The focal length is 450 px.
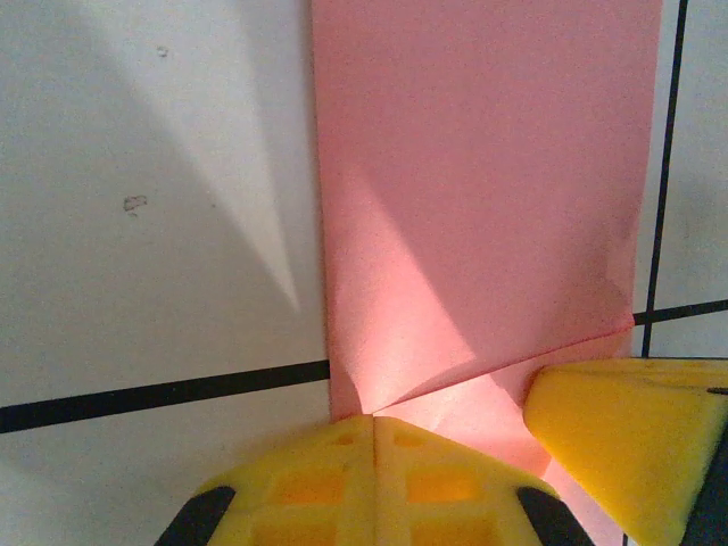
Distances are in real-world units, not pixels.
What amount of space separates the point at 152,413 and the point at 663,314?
0.486 feet

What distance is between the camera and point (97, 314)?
2.68 inches

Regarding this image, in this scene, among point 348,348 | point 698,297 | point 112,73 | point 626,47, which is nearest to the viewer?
point 112,73

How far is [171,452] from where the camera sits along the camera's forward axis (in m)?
0.076

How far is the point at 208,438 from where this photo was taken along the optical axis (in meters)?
0.079

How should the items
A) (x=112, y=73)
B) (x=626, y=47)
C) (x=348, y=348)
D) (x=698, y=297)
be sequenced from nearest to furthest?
(x=112, y=73)
(x=348, y=348)
(x=626, y=47)
(x=698, y=297)

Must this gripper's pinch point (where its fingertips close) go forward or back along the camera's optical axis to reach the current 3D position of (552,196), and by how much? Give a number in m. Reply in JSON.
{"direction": "forward", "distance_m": 0.017}

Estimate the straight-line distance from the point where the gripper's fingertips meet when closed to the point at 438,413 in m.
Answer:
0.019

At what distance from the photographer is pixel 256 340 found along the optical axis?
0.081 m

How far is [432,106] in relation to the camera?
0.300ft

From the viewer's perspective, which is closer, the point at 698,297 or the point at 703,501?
the point at 703,501

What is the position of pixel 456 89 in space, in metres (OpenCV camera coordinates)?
(0.020, -0.039, 0.094)

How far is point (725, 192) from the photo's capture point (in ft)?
0.494

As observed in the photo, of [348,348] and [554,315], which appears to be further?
[554,315]

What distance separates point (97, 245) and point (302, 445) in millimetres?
46

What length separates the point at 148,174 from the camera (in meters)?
0.069

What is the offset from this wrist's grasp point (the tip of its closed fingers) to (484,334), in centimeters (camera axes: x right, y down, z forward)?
(2.7, -2.0, 1.3)

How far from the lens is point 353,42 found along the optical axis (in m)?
0.082

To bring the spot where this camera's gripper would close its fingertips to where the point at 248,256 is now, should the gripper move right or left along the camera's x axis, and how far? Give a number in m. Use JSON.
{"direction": "left", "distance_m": 0.021}

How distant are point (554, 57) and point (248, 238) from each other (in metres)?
0.084

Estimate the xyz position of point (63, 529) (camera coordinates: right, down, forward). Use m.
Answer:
(-0.047, 0.040, 0.070)

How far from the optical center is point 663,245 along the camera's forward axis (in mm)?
137

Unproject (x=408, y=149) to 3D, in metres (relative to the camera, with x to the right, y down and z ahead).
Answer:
(0.009, -0.025, 0.090)

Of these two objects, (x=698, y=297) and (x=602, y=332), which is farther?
(x=698, y=297)

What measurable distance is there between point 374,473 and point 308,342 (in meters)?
0.028

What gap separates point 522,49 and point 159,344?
9.7 cm

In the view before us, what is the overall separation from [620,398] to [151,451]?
0.304 ft
